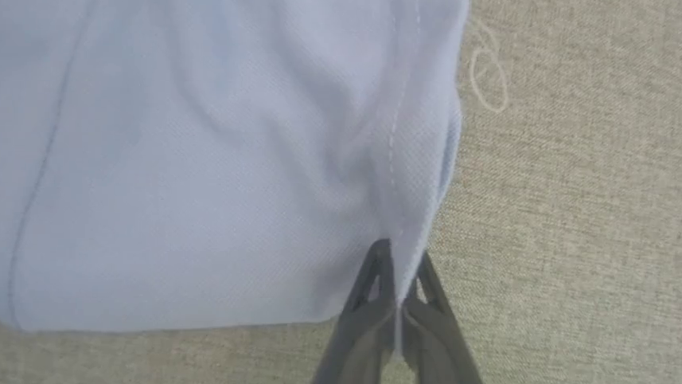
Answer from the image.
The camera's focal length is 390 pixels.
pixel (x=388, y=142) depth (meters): 0.099
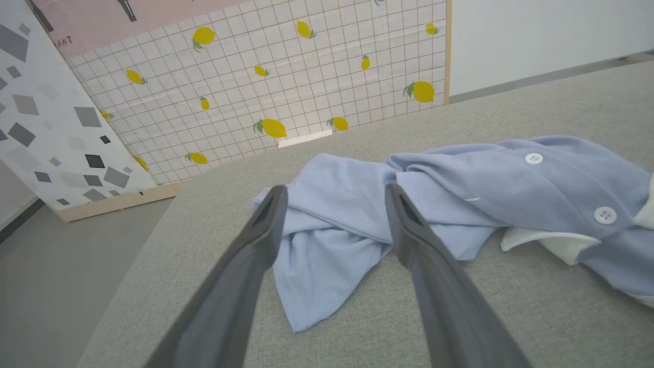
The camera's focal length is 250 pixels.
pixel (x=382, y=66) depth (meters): 0.878
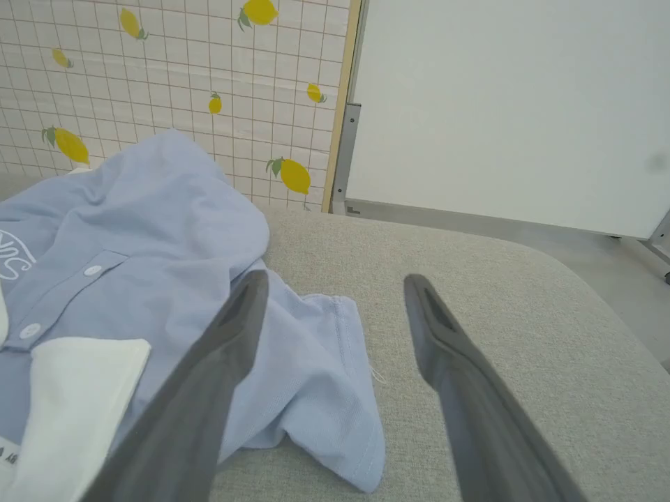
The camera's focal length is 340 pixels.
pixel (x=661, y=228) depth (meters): 1.203
